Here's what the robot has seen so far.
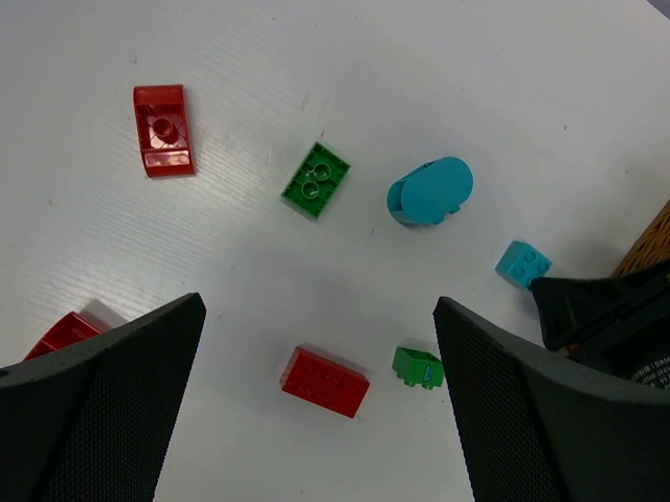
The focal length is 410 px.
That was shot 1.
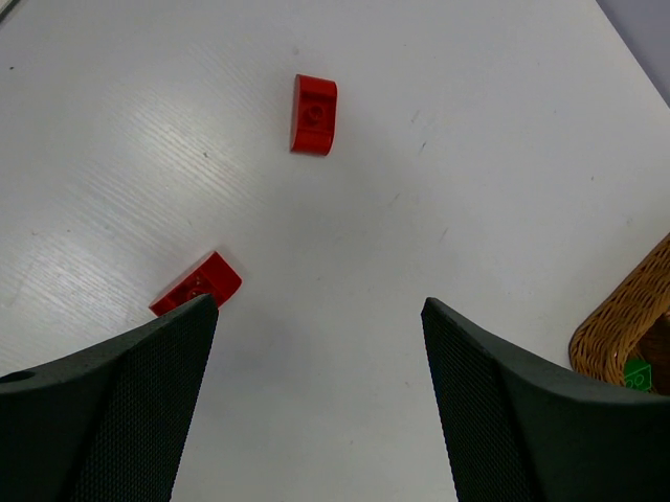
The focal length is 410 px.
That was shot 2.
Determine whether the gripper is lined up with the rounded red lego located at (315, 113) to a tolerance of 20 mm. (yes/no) No
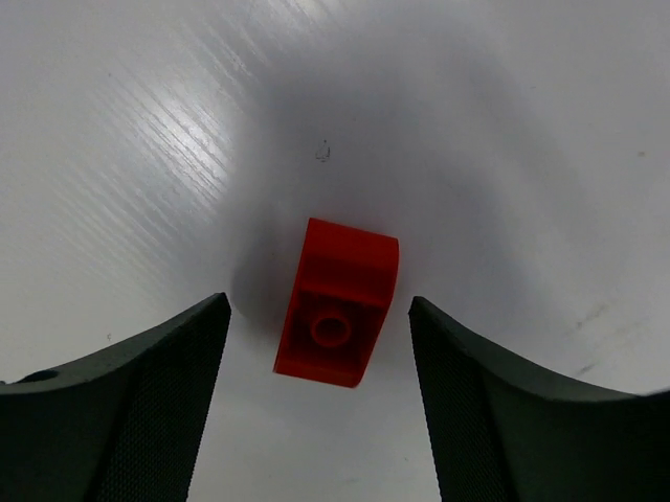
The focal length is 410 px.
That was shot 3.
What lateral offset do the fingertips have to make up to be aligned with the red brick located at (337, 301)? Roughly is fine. 7 mm to the right
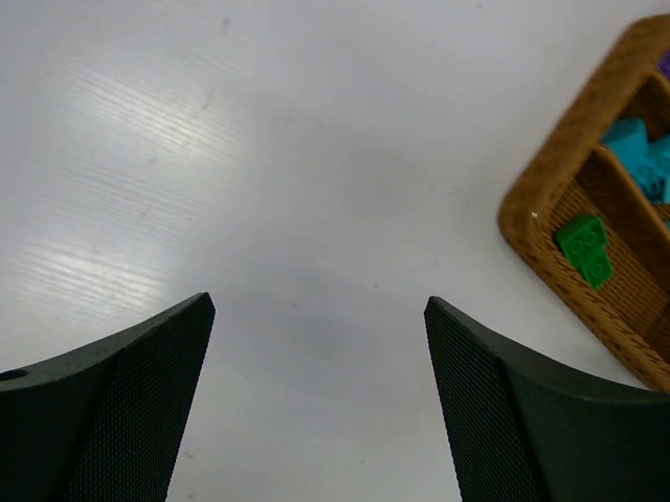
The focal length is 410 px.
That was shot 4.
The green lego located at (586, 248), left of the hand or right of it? Right
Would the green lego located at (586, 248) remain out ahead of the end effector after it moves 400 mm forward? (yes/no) No
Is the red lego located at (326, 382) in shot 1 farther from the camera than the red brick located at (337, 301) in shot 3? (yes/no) Yes
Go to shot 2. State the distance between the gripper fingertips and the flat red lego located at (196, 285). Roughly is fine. 173 mm
